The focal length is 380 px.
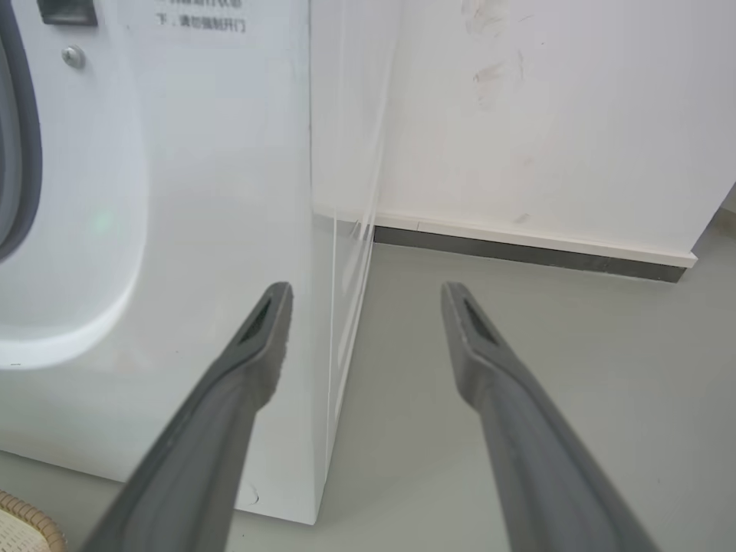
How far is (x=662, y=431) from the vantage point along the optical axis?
0.56m

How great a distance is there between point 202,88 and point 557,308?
0.78 metres

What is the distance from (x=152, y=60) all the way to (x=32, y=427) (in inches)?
15.94

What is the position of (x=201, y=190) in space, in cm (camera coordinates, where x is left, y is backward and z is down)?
(7.1, -15.8, -3.6)

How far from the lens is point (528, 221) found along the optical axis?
32.07 inches

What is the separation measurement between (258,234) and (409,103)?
2.114ft

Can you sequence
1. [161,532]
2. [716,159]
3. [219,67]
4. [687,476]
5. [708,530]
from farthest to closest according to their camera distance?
[716,159], [687,476], [708,530], [219,67], [161,532]

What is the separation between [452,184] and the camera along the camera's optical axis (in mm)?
799

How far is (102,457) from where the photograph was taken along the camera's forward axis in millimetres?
371

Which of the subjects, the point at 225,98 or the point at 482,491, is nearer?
the point at 225,98

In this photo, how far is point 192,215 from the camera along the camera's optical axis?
6.55 inches

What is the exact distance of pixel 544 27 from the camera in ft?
2.00

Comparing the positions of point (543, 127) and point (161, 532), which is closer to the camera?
point (161, 532)

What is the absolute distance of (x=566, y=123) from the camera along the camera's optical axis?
68.8 cm

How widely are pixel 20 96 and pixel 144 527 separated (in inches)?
8.26

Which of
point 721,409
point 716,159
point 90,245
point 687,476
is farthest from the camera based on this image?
point 716,159

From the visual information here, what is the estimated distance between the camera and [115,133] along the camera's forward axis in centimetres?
16.7

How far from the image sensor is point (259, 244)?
0.17 metres

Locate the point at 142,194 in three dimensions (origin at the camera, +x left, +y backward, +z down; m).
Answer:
(0.102, -0.167, -0.037)

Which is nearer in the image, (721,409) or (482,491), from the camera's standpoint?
(482,491)

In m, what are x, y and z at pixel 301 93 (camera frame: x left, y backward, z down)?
(0.023, -0.131, -0.065)

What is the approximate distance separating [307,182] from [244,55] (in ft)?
0.16

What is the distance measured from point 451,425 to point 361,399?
136 mm
